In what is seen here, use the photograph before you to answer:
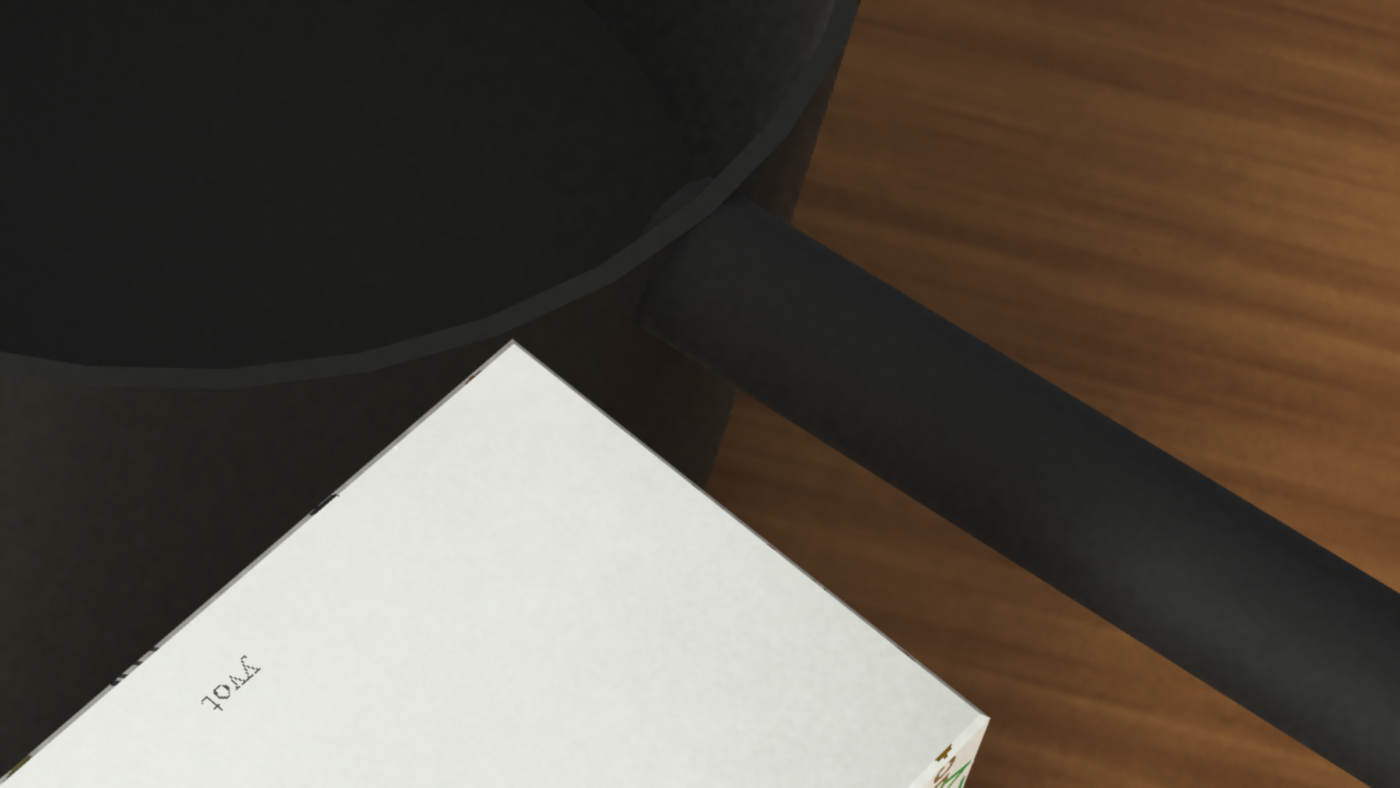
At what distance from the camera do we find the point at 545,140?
0.690 meters

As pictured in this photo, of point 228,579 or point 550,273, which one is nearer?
point 228,579

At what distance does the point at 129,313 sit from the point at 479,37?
0.266 feet

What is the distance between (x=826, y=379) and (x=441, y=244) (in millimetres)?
154

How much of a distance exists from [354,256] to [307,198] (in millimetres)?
13

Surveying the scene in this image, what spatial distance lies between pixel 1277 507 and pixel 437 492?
0.962 ft

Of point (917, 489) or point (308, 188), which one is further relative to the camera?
point (308, 188)

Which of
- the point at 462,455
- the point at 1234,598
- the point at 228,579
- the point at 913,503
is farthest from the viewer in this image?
the point at 913,503

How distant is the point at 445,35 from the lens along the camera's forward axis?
0.699 metres

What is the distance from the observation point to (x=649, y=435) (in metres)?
0.589

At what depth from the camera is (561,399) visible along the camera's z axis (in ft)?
1.358

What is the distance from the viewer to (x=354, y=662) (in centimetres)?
39.4

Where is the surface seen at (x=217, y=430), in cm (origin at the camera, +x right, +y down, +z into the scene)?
(-6.0, 0.5, 52.7)

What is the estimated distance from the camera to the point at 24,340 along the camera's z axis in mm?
653

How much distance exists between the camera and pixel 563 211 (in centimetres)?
68.2

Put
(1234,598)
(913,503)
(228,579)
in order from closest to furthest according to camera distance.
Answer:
1. (1234,598)
2. (228,579)
3. (913,503)

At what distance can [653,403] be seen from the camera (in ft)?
1.906

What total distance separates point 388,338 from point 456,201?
0.030 metres

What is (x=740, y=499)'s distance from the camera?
0.660 meters

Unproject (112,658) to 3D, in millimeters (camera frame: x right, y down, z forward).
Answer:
(-79, 36, 574)

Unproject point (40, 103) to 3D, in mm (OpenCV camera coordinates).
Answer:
(-106, -47, 679)

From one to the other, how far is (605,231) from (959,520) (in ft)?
0.540

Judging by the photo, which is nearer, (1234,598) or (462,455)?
(462,455)
